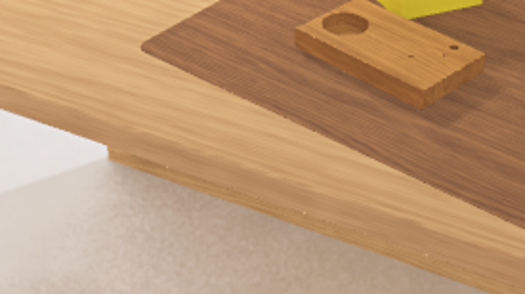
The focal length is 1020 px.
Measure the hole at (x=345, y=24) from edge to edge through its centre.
0.044 m
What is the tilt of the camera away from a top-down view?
54 degrees
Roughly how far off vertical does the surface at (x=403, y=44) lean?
90 degrees
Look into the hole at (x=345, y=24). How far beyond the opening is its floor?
0.013 m
